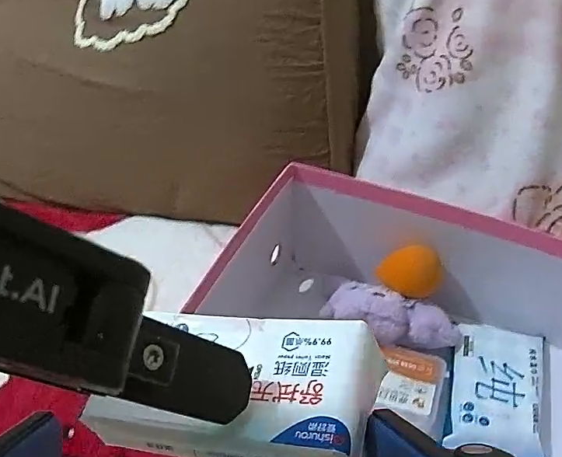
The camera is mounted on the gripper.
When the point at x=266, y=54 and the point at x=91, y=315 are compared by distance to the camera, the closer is the point at x=91, y=315.
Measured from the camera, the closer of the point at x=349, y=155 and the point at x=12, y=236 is the point at x=12, y=236.
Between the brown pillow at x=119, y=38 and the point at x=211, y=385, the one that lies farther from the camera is the brown pillow at x=119, y=38.
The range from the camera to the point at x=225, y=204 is 528 millimeters.
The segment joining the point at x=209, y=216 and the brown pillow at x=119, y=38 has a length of 190 millimeters.
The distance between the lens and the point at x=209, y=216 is 539 millimeters.
